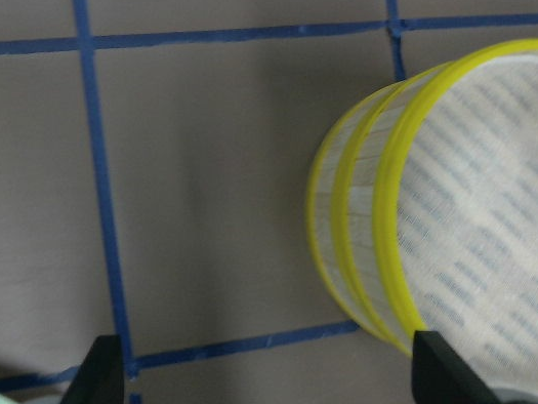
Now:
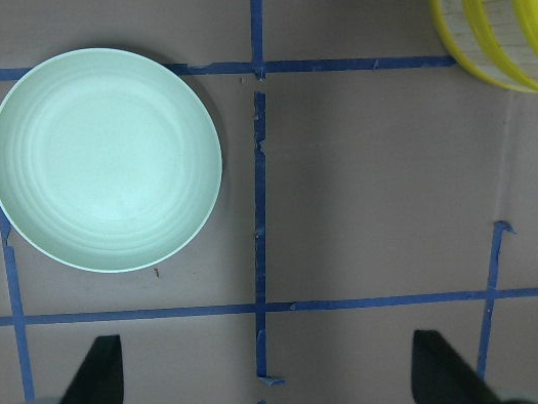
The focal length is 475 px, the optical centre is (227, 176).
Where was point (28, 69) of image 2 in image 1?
out of view
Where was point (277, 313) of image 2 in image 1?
out of view
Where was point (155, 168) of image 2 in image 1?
out of view
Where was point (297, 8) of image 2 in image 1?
[168, 291]
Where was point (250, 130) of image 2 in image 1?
out of view
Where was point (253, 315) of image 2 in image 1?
out of view
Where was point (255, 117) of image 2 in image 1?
out of view
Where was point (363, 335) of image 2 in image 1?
out of view
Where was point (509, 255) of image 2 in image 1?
out of view
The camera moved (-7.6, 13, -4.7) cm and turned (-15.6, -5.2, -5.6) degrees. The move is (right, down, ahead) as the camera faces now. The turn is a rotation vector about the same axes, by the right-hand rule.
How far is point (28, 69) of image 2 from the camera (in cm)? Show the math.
Match in image 1: out of view, so can't triangulate
Depth by eye ≈ 41.4 cm
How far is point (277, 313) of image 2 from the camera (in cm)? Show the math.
Match in image 1: out of view, so can't triangulate
Depth by eye ≈ 48.7 cm
